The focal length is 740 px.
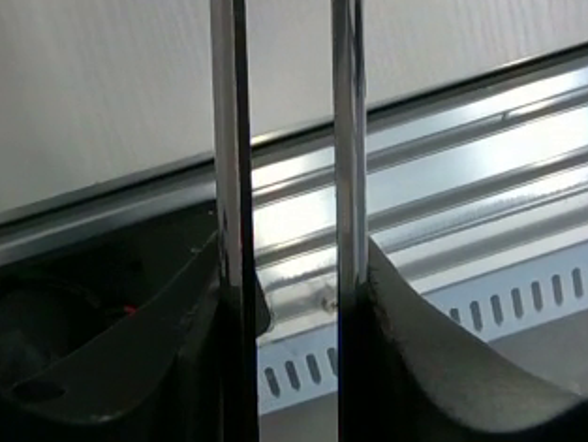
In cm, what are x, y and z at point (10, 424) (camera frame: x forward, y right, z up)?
(3.5, -1.3, -0.9)

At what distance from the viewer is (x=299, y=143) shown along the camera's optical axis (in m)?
0.331

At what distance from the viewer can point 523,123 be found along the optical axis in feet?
1.117

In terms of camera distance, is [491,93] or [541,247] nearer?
[491,93]

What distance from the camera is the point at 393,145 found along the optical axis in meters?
0.335

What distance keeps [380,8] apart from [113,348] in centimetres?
25.2

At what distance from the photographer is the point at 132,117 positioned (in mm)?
315

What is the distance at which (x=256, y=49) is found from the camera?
0.310m

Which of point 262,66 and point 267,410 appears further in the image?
point 267,410

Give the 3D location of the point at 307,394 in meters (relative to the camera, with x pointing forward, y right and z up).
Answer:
(0.380, 0.007, -0.086)

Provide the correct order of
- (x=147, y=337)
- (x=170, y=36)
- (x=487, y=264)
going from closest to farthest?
(x=147, y=337) → (x=170, y=36) → (x=487, y=264)

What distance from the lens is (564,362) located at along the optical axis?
39.7cm

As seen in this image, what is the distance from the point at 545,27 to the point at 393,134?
84 millimetres

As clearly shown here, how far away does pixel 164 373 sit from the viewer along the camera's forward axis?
0.081 meters

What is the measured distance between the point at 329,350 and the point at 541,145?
5.62 inches

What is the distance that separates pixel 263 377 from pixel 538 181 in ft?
0.539

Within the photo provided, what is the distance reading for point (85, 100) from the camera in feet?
1.013

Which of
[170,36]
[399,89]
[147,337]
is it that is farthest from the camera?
[399,89]

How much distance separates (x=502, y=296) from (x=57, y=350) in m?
0.215

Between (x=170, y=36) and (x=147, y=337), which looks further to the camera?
(x=170, y=36)

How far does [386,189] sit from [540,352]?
129mm

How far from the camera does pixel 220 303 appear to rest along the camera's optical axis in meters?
0.106

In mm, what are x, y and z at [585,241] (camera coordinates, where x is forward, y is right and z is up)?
(369, 145, -10)
